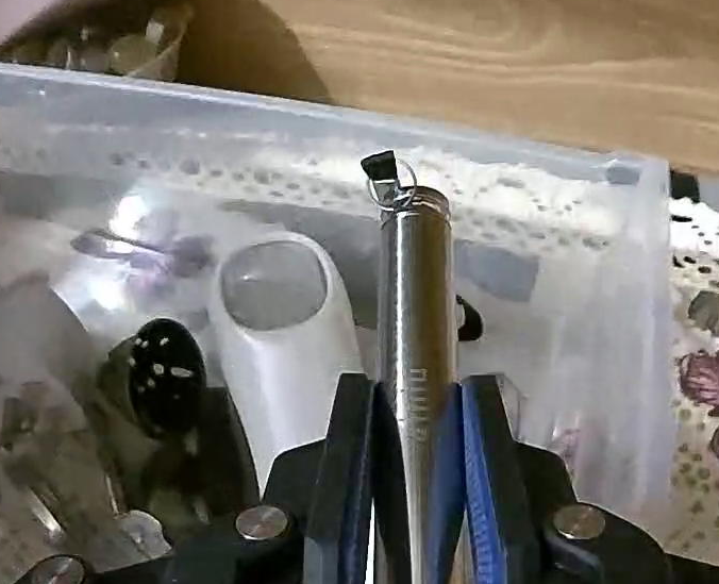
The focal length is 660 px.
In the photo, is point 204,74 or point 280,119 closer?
point 280,119

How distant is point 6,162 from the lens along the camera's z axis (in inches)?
9.88

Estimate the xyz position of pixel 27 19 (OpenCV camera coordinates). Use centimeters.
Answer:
(-14.6, -11.3, 24.0)

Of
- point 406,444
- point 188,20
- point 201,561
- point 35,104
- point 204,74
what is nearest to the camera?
point 201,561

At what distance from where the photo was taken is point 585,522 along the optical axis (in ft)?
0.252

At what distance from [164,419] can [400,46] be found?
0.661 ft

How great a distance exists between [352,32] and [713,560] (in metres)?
0.260

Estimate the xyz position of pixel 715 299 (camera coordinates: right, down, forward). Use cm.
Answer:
(12.6, 0.5, 21.1)

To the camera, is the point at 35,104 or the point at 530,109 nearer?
the point at 35,104

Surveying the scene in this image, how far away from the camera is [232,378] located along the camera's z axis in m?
0.167

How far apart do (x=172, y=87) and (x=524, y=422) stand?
14.2 cm

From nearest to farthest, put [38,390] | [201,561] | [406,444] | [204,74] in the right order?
[201,561] < [406,444] < [38,390] < [204,74]

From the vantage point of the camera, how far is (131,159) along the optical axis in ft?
0.844

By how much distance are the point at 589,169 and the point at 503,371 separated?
0.236ft

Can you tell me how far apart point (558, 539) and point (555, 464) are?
0.019 meters

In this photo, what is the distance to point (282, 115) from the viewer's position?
0.175 meters

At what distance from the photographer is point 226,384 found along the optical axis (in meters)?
0.181

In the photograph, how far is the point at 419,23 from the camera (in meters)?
0.277

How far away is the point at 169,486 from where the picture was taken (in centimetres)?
16.8

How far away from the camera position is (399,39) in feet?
0.937

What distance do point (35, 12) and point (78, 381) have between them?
16.6cm

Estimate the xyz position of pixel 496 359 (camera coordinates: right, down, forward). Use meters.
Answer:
(0.042, 0.021, 0.202)

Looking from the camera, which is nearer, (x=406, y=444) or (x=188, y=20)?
(x=406, y=444)
